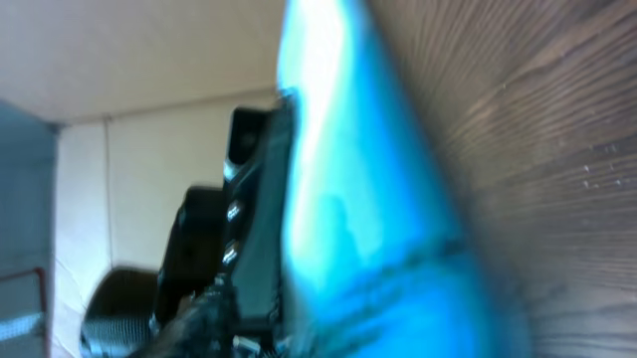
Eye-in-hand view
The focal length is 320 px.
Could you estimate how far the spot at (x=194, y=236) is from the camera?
0.153 meters
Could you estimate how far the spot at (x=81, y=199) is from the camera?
0.834 meters
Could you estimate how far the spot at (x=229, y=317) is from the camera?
0.084 meters
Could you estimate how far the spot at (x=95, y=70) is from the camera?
0.696 meters
